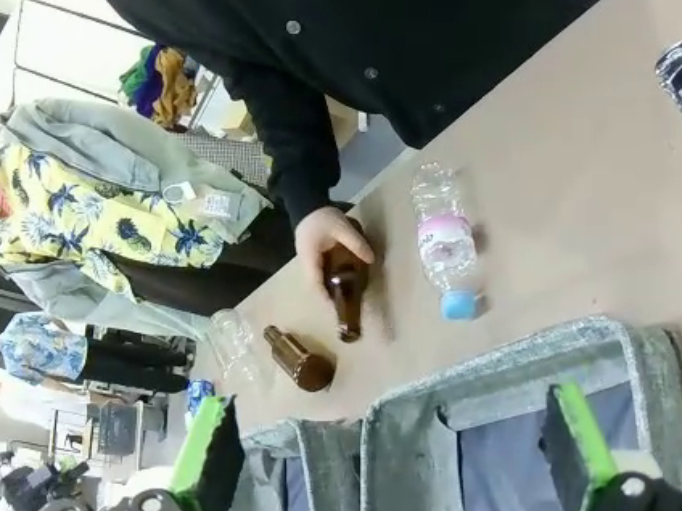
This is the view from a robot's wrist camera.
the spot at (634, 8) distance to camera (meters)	0.437
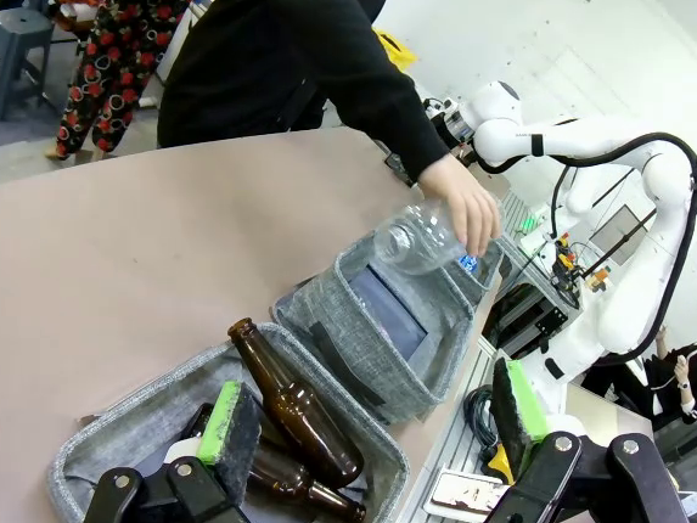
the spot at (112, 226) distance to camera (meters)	0.487
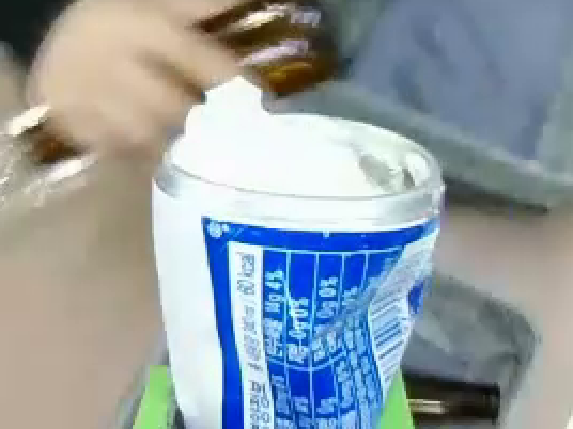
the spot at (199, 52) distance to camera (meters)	0.392
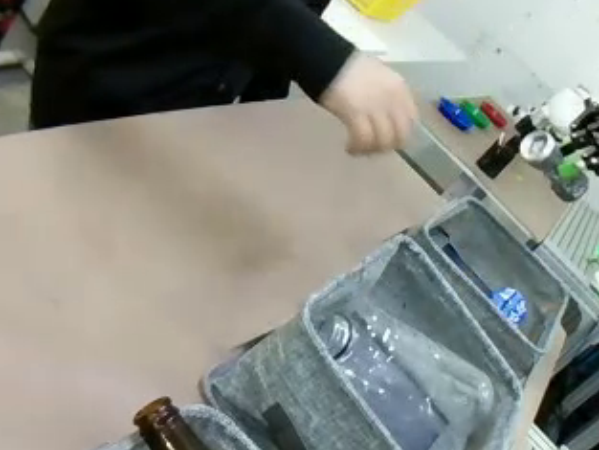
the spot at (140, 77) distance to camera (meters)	0.900
